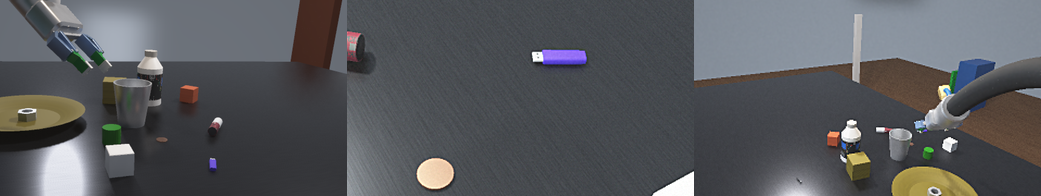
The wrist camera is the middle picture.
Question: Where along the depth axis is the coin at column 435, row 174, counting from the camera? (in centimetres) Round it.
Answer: I'd say 29 cm.

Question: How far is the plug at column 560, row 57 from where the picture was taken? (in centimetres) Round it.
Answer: I'd say 36 cm.

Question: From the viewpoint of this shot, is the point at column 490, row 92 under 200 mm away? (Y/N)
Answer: N.

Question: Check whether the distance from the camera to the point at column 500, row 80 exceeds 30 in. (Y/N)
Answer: N.

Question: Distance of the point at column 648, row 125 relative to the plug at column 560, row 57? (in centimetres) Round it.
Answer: My estimate is 8 cm.

